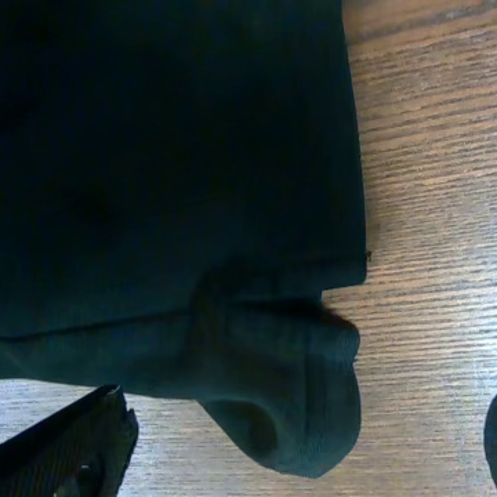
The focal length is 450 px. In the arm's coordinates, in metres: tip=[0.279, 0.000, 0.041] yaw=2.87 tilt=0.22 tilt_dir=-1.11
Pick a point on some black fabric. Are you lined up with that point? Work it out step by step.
Black fabric: at (118, 225)
Going straight down, the gripper lands at: (333, 313)
Offset right in the picture ≈ -0.070 m
Offset up in the picture ≈ 0.027 m
Picture right, in the arm's axes = (cos(yaw), sin(yaw)) = (cos(2.87), sin(2.87)) = (-0.963, 0.268)
Picture up, in the arm's axes = (-sin(yaw), cos(yaw)) = (-0.268, -0.963)
Move = offset right * picture right + offset up * picture up = -0.070 * (-0.963, 0.268) + 0.027 * (-0.268, -0.963) = (0.060, -0.045) m
Goal = tip + move = (0.279, 0.000) + (0.060, -0.045) = (0.339, -0.045) m
Length of the move = sqrt(0.060^2 + (-0.045)^2) = 0.075 m
Lined up (within 0.02 m)? 0.075 >= 0.02, so no
